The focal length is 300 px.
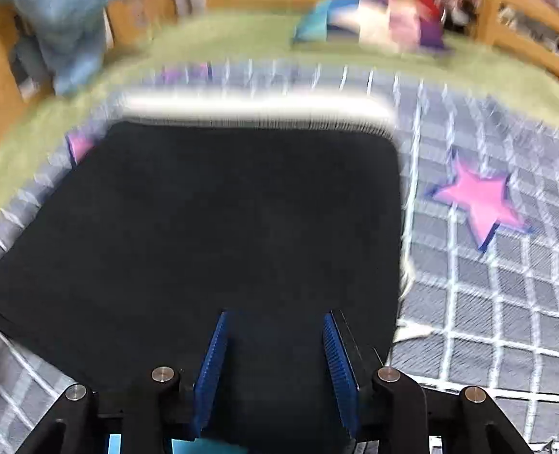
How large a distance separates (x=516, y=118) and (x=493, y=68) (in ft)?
1.063

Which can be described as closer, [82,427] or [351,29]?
[82,427]

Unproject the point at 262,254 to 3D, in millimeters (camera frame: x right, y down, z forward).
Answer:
(-10, 17, 186)

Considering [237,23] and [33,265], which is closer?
[33,265]

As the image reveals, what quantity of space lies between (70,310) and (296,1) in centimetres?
102.6

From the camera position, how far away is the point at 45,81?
55.7 centimetres

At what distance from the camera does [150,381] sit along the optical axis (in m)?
0.069

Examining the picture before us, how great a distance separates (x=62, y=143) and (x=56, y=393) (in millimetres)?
396

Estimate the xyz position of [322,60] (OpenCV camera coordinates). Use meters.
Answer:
(0.082, -0.317, 0.502)

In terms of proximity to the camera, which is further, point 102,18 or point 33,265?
point 102,18

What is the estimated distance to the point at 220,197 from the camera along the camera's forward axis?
0.216m

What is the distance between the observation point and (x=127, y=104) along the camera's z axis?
0.960ft

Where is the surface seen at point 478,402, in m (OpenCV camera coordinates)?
(0.055, 0.047, 0.058)

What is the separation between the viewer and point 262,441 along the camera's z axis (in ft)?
0.399

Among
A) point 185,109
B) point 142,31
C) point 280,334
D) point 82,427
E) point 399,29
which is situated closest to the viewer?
point 82,427

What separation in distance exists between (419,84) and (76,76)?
75.2cm

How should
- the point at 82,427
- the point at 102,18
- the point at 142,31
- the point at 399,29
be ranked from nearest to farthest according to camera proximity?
1. the point at 82,427
2. the point at 399,29
3. the point at 102,18
4. the point at 142,31

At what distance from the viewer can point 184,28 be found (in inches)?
31.43

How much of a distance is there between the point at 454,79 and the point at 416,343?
0.533 m

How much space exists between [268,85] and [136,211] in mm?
283

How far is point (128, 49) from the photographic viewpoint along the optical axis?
2.545 ft

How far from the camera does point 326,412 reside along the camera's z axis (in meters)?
0.124

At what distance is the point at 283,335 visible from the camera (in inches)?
6.00
